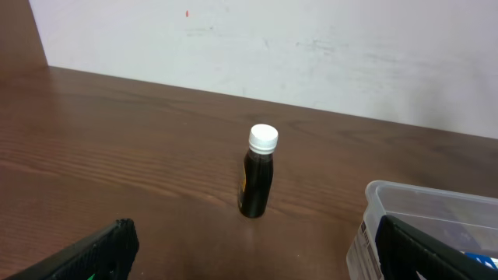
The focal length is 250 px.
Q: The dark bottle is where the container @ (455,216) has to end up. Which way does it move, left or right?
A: left
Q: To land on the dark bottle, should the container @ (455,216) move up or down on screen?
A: up
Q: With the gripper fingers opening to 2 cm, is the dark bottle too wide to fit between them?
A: yes
